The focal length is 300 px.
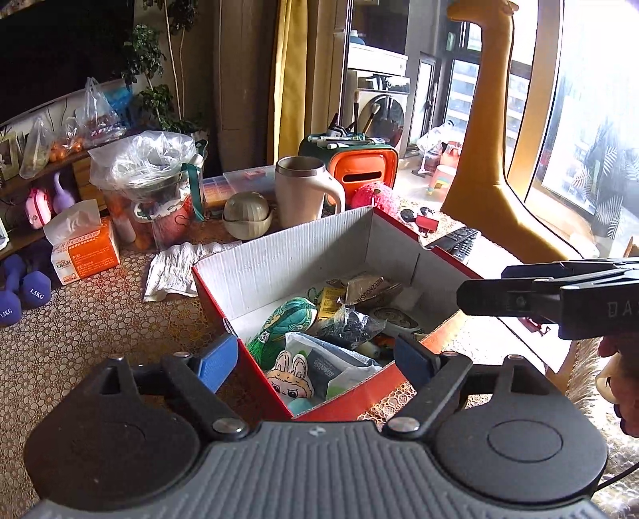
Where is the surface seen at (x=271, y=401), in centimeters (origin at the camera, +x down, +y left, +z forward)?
(10.4, 3.4, 21.1)

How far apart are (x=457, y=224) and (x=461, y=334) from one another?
1.122 ft

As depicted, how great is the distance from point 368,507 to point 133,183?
496 millimetres

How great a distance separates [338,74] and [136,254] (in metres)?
1.468

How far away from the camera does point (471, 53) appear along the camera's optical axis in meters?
1.921

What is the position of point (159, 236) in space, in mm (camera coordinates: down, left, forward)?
(-53, 290, 501)

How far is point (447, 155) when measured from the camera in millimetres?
2257

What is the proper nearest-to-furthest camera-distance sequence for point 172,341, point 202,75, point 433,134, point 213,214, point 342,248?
point 172,341
point 342,248
point 213,214
point 202,75
point 433,134

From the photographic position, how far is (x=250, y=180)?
2.117 ft

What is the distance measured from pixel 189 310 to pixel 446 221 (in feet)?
1.908

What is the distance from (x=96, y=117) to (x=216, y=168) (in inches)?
34.65

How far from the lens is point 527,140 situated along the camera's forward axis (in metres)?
0.848

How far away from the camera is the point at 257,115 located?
5.156 ft

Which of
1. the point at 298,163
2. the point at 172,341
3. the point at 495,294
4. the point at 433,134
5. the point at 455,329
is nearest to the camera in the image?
the point at 495,294

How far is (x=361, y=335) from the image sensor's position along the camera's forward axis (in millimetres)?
317

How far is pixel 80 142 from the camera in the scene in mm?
1139

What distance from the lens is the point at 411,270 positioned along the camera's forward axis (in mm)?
420

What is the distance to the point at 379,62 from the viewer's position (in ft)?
5.364

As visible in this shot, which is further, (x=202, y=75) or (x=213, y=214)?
(x=202, y=75)

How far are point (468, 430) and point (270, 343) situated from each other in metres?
0.289

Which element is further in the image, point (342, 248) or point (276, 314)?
point (342, 248)

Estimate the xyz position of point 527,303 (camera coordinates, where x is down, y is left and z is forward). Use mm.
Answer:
(17, -94, 108)

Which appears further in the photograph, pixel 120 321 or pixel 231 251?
pixel 120 321
